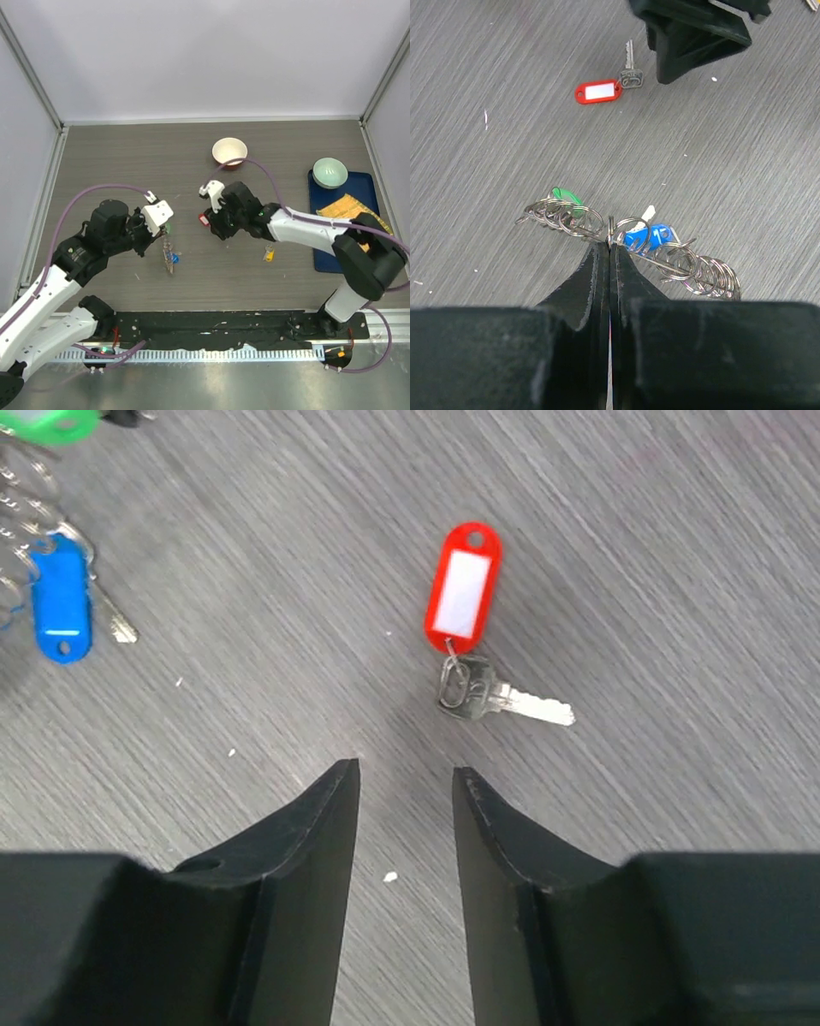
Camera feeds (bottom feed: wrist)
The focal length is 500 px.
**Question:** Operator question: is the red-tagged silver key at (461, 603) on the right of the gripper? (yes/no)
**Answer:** Yes

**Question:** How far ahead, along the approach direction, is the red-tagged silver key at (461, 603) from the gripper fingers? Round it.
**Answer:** About 7 cm.

